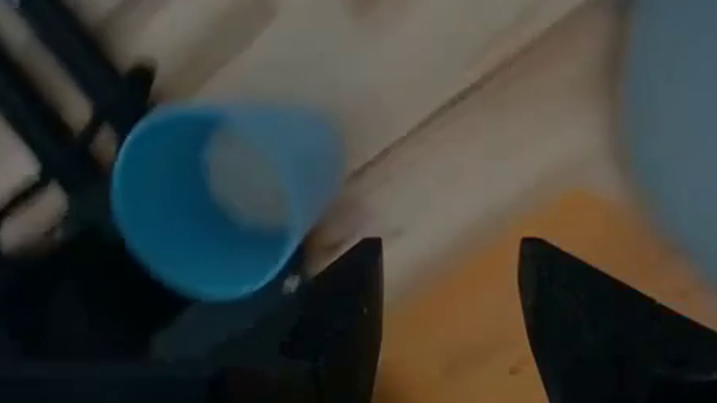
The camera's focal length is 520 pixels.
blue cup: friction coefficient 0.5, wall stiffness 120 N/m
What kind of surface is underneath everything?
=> It looks like a light wooden surface with visible grain.
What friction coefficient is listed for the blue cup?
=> 0.5
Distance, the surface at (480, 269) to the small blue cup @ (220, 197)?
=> 0.159 m
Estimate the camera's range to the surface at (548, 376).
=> 0.088 m
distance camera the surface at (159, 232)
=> 0.269 m
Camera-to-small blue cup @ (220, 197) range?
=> 0.318 m
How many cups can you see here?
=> Just one.
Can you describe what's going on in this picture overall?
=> A dim, slightly blurry view from a gripper looks down at a wooden surface, with the two dark gripper fingers showing at the bottom. An open blue cup is on the left near some black objects. There is an orange area at the lower right and part of a pale grey-blue shape at the right edge.
